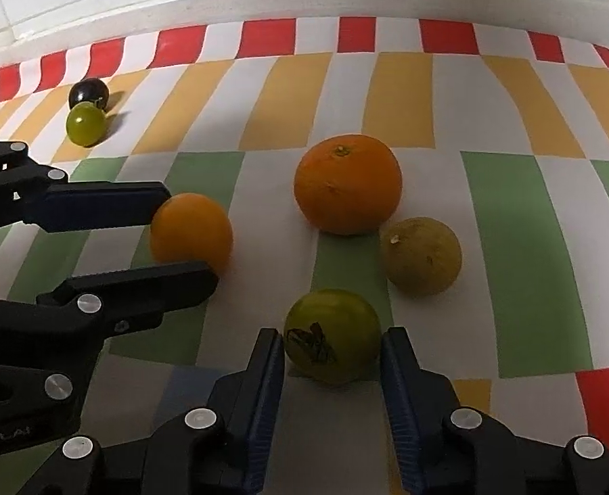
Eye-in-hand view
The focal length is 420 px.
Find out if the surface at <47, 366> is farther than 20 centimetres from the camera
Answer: No.
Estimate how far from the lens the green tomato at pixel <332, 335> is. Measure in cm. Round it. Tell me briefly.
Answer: Approximately 11 centimetres.
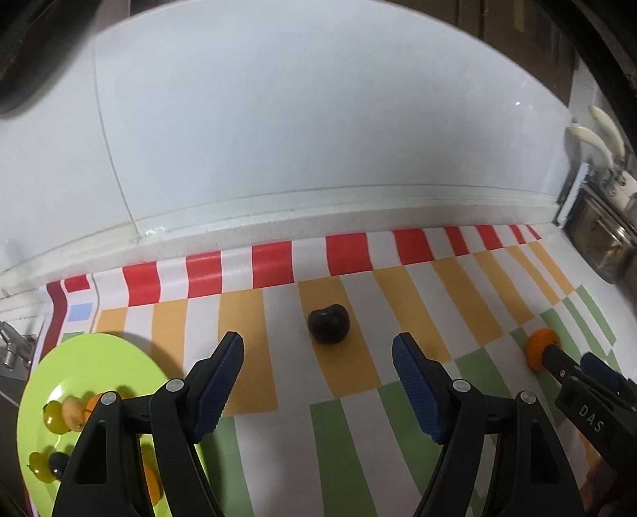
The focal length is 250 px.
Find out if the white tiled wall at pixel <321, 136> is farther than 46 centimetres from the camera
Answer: No.
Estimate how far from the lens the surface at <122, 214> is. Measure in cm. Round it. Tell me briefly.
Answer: Approximately 18 centimetres.
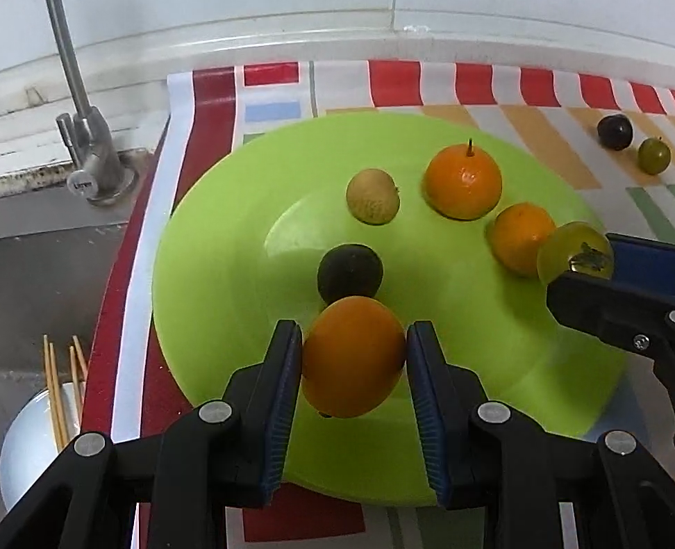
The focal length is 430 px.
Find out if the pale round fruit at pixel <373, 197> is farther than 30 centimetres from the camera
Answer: No.
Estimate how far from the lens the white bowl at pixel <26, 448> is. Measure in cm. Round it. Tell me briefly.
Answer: Approximately 15 centimetres.
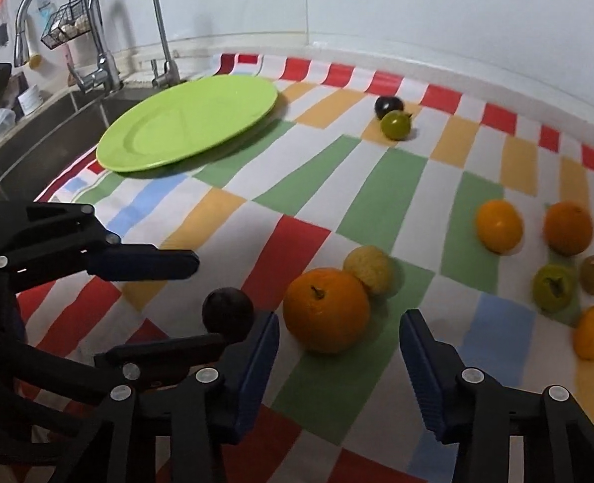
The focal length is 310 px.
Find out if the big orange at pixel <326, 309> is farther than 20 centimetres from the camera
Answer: No.
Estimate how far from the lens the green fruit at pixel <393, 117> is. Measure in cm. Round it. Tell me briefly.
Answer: Approximately 25 centimetres.
